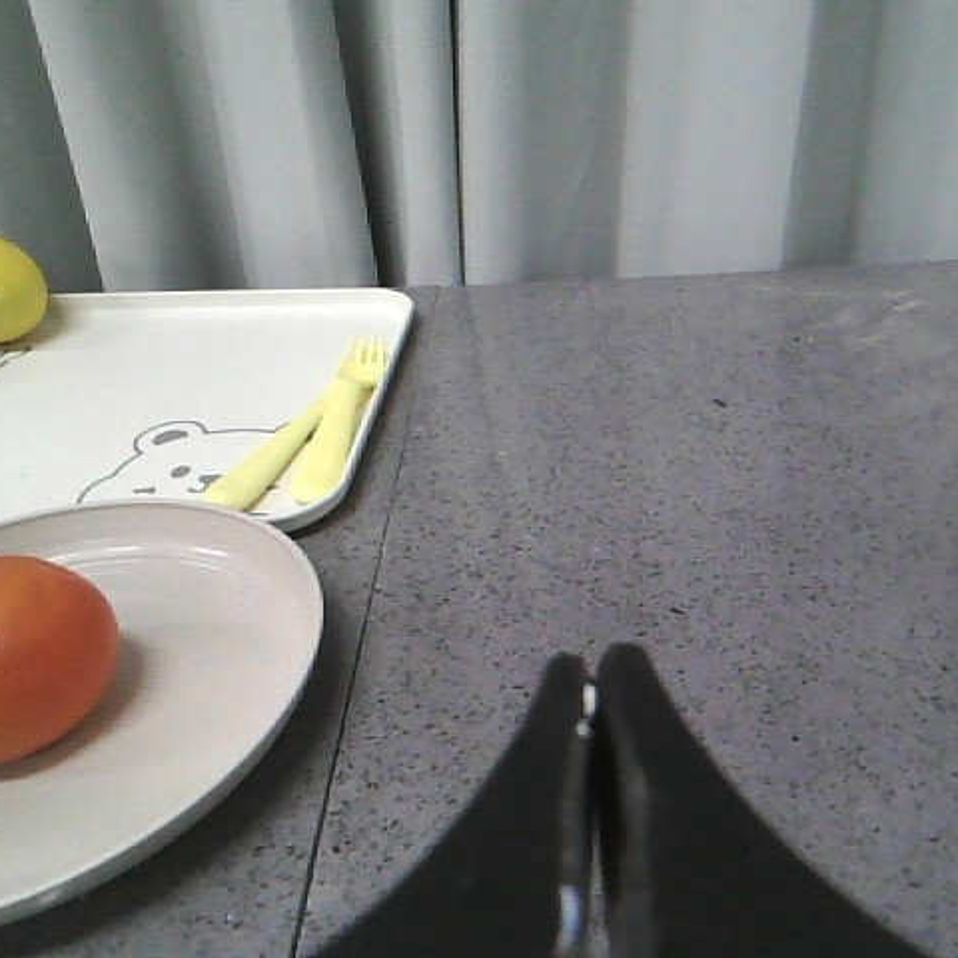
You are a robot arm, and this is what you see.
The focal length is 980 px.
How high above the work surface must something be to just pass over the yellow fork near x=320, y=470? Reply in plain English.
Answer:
Its top is 0.017 m up.
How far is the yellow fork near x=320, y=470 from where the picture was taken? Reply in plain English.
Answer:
Around 0.463 m.
